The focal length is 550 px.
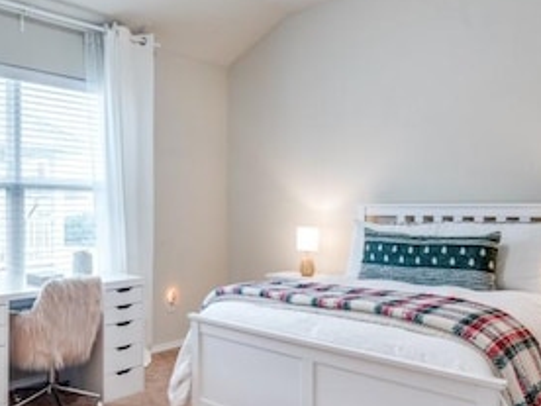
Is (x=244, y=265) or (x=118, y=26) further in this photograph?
(x=244, y=265)

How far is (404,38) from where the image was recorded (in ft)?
13.5

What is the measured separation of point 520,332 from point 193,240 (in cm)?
285

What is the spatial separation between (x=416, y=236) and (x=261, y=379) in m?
1.48

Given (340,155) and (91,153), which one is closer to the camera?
(91,153)

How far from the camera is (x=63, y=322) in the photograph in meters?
2.69

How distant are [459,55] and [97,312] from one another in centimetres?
281

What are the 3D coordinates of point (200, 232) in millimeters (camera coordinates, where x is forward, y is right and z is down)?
(4695, -629, 258)

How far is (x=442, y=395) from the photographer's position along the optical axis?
1.95 m

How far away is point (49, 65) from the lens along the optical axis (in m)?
3.44

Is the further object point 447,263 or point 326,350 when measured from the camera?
point 447,263

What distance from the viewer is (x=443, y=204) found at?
3.89 meters

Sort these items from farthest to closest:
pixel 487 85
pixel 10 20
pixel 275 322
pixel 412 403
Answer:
1. pixel 487 85
2. pixel 10 20
3. pixel 275 322
4. pixel 412 403

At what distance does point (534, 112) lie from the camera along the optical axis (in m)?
3.67

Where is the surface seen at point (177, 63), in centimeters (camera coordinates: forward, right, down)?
(448, -79, -114)

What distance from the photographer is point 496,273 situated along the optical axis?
10.7 ft

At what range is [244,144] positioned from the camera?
191 inches

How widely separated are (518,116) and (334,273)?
1.55 metres

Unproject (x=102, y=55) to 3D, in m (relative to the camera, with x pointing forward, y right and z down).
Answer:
(3.72, -1.19, -1.04)

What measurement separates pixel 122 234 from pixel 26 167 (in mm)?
808

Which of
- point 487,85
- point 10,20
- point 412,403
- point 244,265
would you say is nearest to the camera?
point 412,403

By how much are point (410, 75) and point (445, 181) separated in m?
0.77

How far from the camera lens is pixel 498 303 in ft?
9.15
